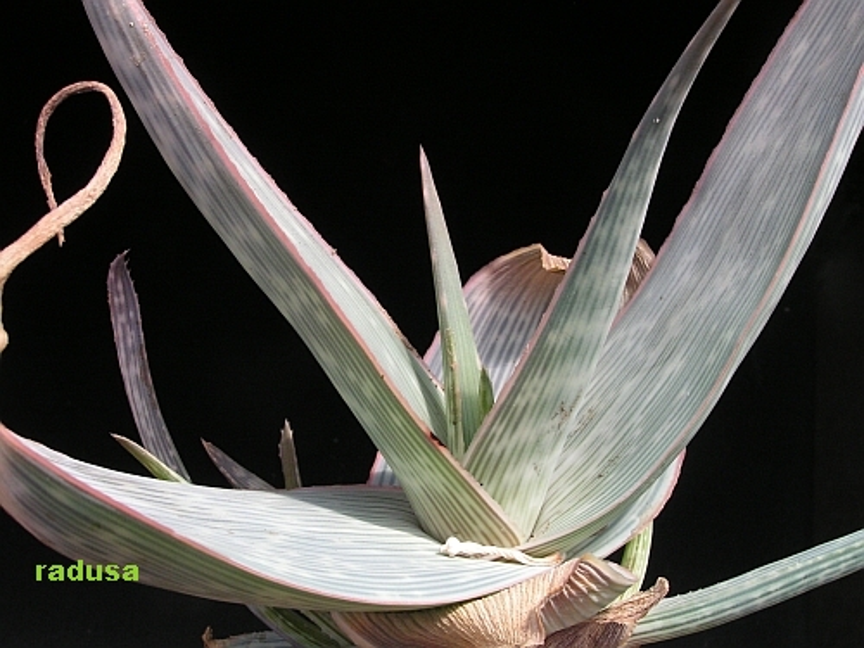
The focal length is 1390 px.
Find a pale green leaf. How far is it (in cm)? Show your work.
Position in the image: (451, 325)
Endpoints: (420, 149), (462, 453)
Size in pixels = sqrt((462 - 420)^2 + (453 - 149)^2) = 307 px
Physical size ≈ 13.5 cm
Depth = focal length * physical size / size in pixels = 1390 * 13.5 / 307 = 61.1 cm
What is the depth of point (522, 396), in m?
0.574
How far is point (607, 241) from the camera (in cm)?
56.2
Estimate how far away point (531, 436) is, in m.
0.586
